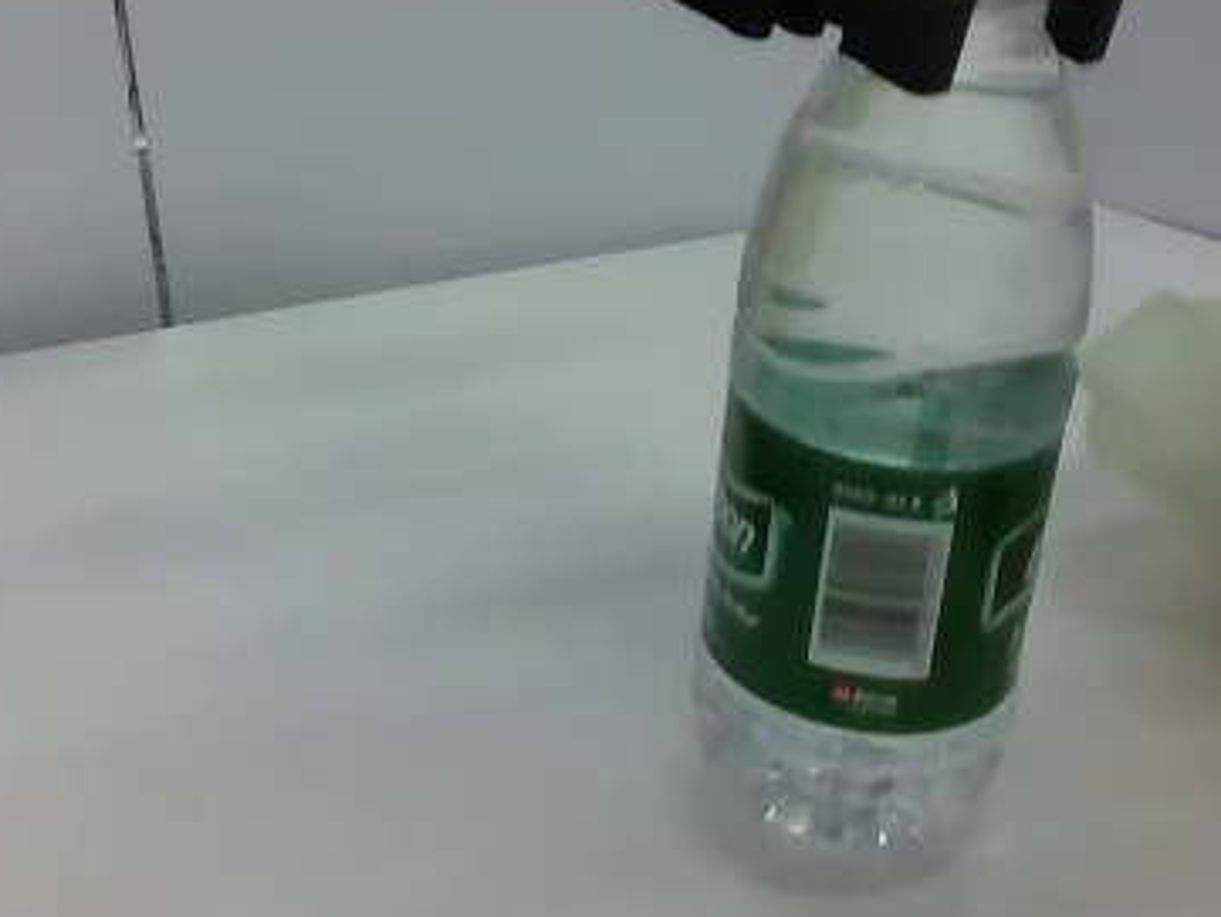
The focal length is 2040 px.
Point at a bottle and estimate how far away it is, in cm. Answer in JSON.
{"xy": [918, 272], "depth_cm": 34.2}
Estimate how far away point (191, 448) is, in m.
0.70
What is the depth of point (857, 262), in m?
0.34
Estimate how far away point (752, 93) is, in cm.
94.2
